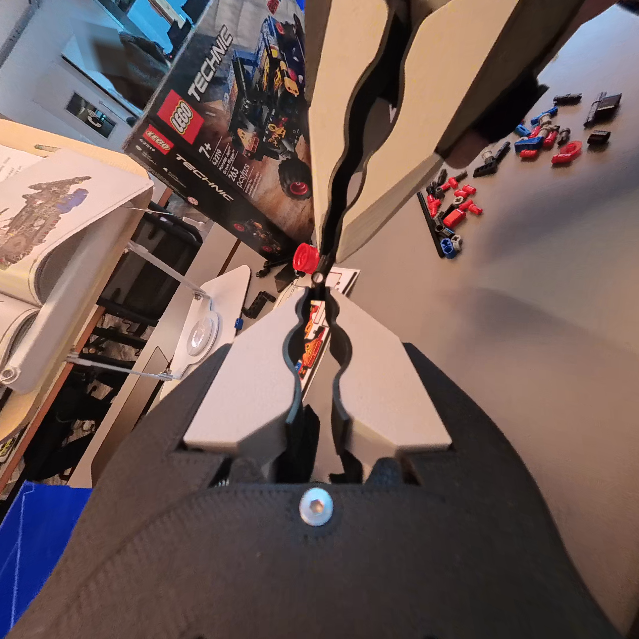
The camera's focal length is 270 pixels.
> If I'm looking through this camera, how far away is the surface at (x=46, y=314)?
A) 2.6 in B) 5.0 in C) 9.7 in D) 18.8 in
C
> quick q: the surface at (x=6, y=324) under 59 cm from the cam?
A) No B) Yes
B
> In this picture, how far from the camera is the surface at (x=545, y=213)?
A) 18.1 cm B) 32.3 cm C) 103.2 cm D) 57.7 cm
A
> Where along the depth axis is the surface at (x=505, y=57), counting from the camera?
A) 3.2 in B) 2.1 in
A
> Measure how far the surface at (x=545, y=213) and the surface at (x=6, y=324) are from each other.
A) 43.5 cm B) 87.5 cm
A
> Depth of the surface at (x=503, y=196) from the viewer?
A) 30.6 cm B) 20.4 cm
B
